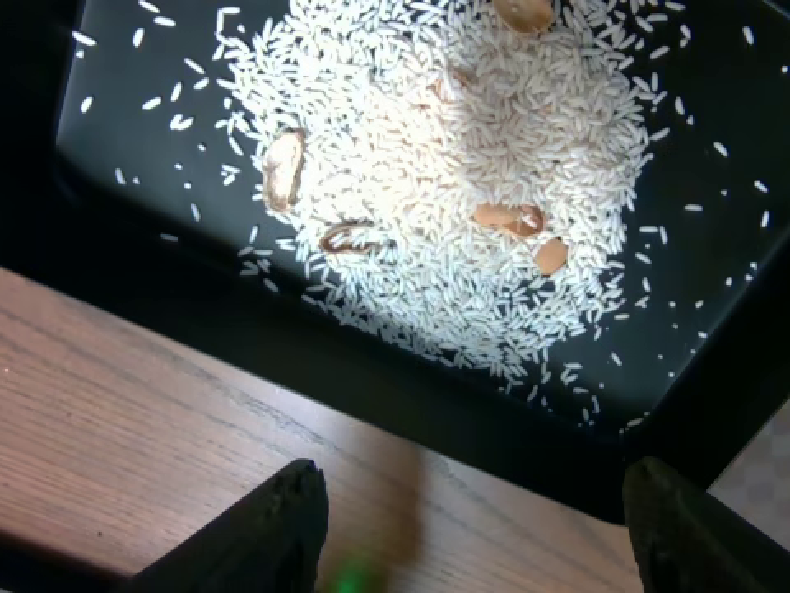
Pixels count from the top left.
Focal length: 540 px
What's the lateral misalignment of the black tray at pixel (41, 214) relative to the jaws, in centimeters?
left by 14.6 cm
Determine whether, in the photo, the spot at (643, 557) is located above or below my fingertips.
below
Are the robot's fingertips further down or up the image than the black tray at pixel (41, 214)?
down
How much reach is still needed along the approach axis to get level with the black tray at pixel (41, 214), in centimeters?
10.4 cm
